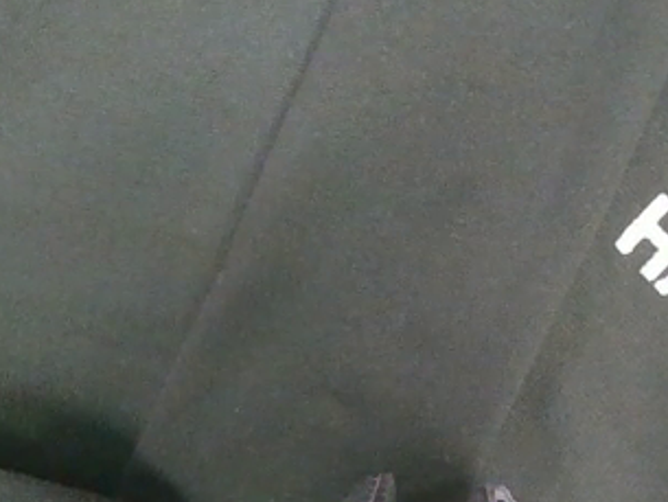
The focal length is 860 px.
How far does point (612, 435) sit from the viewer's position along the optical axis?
0.497ft

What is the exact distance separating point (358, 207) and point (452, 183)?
0.053 ft

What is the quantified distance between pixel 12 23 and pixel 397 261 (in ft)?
0.227

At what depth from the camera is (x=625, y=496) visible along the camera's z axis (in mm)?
153

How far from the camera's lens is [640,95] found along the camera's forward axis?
0.467 feet

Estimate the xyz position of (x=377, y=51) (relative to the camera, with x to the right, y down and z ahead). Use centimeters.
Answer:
(0.7, -3.2, 14.3)

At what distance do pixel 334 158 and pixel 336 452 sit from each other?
5.1 cm

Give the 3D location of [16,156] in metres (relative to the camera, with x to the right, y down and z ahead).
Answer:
(-0.049, -0.014, 0.147)

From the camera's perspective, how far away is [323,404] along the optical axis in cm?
15.1

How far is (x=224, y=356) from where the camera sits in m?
0.151

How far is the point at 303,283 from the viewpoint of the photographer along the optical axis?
0.148m

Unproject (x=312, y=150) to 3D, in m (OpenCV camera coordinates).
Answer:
(-0.003, -0.016, 0.145)

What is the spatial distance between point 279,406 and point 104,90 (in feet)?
0.191

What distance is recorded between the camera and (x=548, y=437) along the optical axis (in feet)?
0.496

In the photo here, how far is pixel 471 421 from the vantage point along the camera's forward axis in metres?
0.150

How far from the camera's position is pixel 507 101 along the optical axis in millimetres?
143

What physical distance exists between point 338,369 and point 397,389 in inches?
0.43

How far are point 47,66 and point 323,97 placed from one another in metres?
0.042
